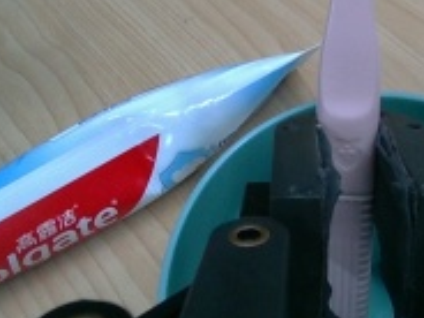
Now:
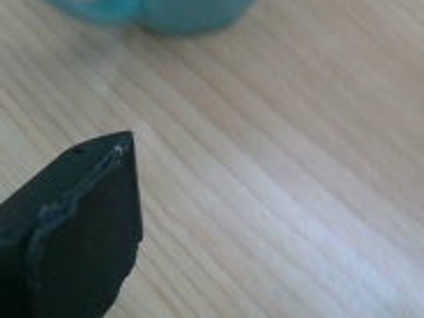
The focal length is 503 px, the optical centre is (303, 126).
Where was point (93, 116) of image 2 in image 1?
out of view
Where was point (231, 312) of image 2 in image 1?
out of view
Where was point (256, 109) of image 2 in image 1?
out of view
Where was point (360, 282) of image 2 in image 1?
out of view
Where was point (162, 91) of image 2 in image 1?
out of view
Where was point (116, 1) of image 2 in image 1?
out of view
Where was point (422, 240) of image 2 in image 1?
out of view
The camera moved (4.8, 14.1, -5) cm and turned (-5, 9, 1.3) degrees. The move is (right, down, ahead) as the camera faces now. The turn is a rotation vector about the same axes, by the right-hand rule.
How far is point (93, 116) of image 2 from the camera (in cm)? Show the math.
Same point in image 1: out of view, so can't triangulate
Estimated depth ≈ 19.8 cm
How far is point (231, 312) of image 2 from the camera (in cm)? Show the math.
Same point in image 1: out of view, so can't triangulate
Estimated depth ≈ 16.0 cm
